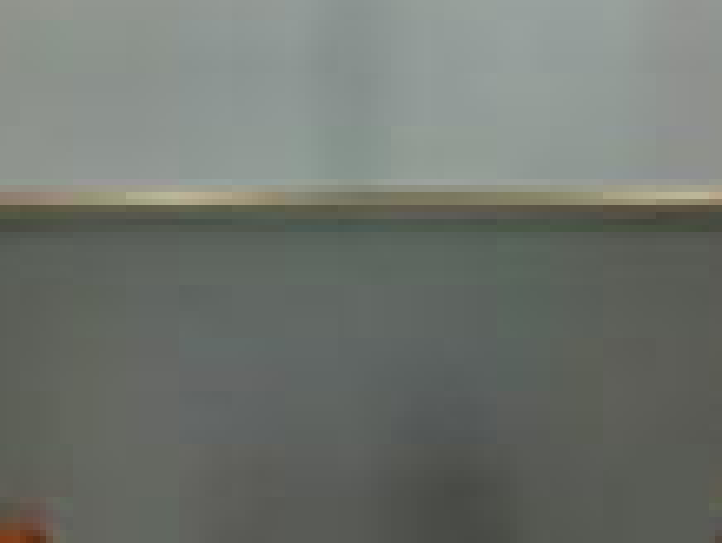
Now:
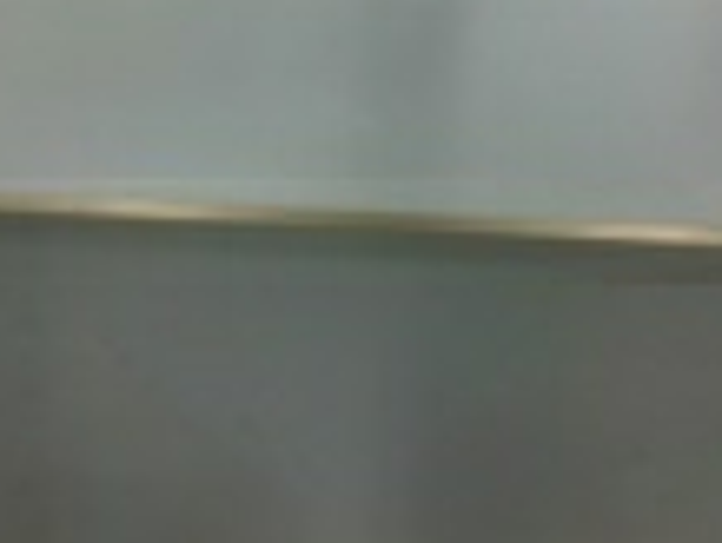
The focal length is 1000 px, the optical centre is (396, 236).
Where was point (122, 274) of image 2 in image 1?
[348, 265]
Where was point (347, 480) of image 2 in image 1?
[557, 453]
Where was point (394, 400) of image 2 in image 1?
[604, 373]
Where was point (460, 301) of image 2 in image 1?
[672, 273]
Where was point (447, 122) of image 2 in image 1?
[673, 100]
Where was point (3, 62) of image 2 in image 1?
[254, 68]
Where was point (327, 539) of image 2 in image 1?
[536, 512]
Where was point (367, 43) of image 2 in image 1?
[600, 28]
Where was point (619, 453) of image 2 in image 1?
out of view
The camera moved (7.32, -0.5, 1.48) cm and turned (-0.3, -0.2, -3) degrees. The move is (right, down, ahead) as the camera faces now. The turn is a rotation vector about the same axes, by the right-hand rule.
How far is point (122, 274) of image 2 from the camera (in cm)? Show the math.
In image 1: (348, 265)
Lens distortion: small
Without the rotation = (348, 265) rotated by (0.3, 0.2, 3) degrees = (350, 257)
Disparity in x = 350 - 122 = 228 px
Pixels from centre = 350 - 396 = -46 px
Depth = (focal length * move right - pixels from centre * move ahead) / disparity = (1000 * 7.32 - (-46) * 1.48) / 228 = (7320 - (-68.08)) / 228 = 7388.08 / 228 = 32.4 cm
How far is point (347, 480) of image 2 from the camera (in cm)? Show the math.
In image 1: (557, 453)
Lens distortion: small
Without the rotation = (557, 453) rotated by (0.3, 0.2, 3) degrees = (549, 456)
Disparity in x = 549 - 347 = 202 px
Pixels from centre = 549 - 396 = 153 px
Depth = (focal length * move right - pixels from centre * move ahead) / disparity = (1000 * 7.32 - 153 * 1.48) / 202 = (7320 - 226.44) / 202 = 7093.56 / 202 = 35.1 cm
